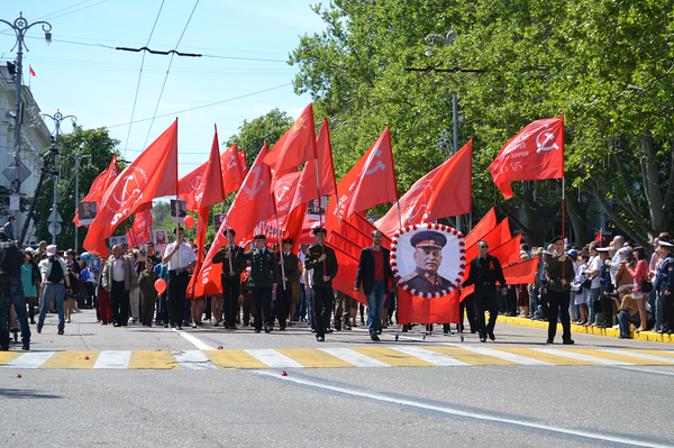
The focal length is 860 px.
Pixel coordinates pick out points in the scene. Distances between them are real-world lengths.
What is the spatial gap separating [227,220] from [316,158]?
2433mm

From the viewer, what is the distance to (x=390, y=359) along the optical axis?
11.4m

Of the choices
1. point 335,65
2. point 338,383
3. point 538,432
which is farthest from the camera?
point 335,65

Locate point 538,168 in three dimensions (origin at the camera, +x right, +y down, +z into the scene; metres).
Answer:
(3.77, -1.03, 16.09)

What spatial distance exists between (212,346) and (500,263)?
6.14 m

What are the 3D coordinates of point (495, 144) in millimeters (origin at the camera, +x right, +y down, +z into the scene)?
(5235, -2627, 28359)

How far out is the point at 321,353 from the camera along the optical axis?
12.3 m

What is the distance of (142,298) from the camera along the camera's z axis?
733 inches

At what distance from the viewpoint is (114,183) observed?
2075 centimetres

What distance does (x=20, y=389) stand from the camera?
855 cm

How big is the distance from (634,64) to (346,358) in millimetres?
10982

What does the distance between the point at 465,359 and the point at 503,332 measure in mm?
7343

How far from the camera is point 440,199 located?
55.5 feet

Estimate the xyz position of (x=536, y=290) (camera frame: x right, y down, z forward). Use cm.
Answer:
(524, 174, 2262)

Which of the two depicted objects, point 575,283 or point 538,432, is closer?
point 538,432

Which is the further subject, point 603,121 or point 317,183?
point 603,121

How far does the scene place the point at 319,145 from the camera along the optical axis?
56.5 ft

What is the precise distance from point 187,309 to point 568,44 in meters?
11.9

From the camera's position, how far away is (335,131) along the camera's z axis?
4844cm

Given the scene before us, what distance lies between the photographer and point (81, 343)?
1438 centimetres

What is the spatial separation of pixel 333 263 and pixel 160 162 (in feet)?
19.1

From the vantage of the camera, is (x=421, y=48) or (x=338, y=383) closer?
(x=338, y=383)

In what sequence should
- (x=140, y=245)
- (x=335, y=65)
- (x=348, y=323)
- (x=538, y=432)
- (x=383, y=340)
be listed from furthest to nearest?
(x=335, y=65) → (x=140, y=245) → (x=348, y=323) → (x=383, y=340) → (x=538, y=432)
